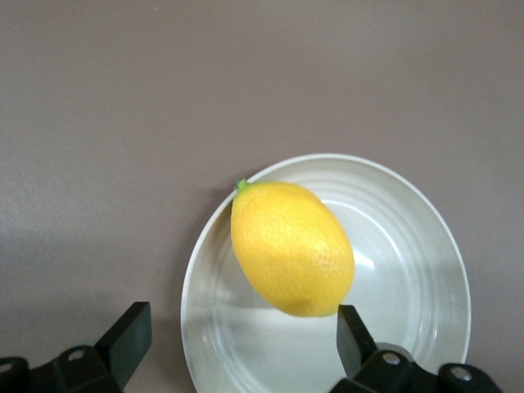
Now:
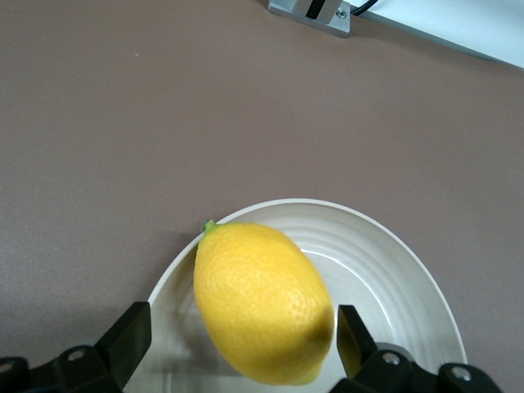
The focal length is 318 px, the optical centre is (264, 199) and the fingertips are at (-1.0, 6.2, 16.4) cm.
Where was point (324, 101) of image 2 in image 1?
[346, 46]
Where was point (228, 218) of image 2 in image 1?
[258, 175]
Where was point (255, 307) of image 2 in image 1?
[287, 257]
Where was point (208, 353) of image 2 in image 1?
[245, 291]
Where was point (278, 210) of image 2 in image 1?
[303, 165]
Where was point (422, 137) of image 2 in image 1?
[446, 79]
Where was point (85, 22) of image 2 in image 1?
out of view
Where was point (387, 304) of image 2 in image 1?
[401, 246]
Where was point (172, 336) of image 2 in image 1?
[213, 279]
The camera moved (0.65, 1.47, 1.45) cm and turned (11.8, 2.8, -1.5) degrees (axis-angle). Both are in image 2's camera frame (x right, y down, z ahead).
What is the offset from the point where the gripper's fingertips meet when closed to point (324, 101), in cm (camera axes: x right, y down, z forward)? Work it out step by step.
In image 1: (346, 46)
Lens distortion: small
With the camera's turn undone = (346, 46) rotated by (-11.8, -2.8, 1.5) degrees = (327, 123)
Parallax in y = 123 - 101 = 22 px
Pixels from centre = 123 - 199 = -76 px
Depth = (focal length * move down - pixels from centre * move ahead) / parallax = (318 * 1.47 - (-76) * 1.45) / 22 = (467.46 - (-110.2)) / 22 = 577.66 / 22 = 26.3 cm
Right of the camera = (x - centre x) * depth / focal length = (324 - 264) * 26.3 / 318 = 5.0 cm
Down from the camera = (y - centre y) * depth / focal length = (101 - 199) * 26.3 / 318 = -8.1 cm
Offset = (right, down, depth) - fingertips = (5.0, -8.1, 26.3) - (-1.0, 6.2, 16.4) = (6.0, -14.3, 9.9) cm
Between the fingers? no
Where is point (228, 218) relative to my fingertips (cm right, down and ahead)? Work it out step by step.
In image 1: (258, 175)
Lens distortion: small
With the camera's turn undone = (258, 175) rotated by (-11.8, -2.8, 1.5) degrees = (242, 240)
Parallax in y = 240 - 218 = 22 px
Pixels from centre = 240 - 199 = 41 px
Depth = (focal length * move down - pixels from centre * move ahead) / parallax = (318 * 1.47 - 41 * 1.45) / 22 = (467.46 - 59.45) / 22 = 408.01 / 22 = 18.5 cm
Right of the camera = (x - centre x) * depth / focal length = (228 - 264) * 18.5 / 318 = -2.1 cm
Down from the camera = (y - centre y) * depth / focal length = (218 - 199) * 18.5 / 318 = 1.1 cm
Offset = (right, down, depth) - fingertips = (-2.1, 1.1, 18.5) - (-1.0, 6.2, 16.4) = (-1.1, -5.1, 2.1) cm
Between the fingers? no
